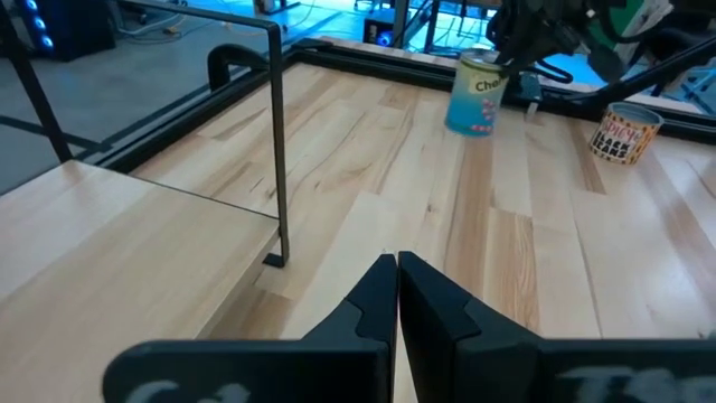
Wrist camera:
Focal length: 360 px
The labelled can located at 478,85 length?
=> 10.8 centimeters
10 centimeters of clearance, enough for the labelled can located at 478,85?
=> yes
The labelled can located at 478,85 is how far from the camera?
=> 45.3 centimeters
